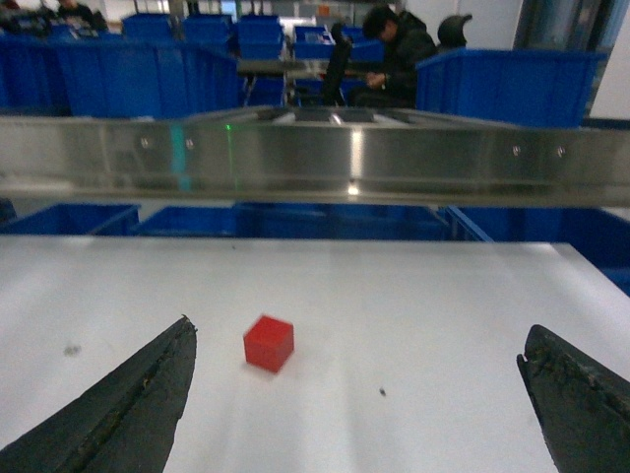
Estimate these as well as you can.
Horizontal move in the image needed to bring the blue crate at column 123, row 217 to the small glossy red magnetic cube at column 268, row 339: right.
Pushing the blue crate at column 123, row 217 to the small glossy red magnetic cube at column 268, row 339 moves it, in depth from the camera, closer
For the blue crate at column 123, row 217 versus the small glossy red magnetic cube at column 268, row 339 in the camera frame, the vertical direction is up.
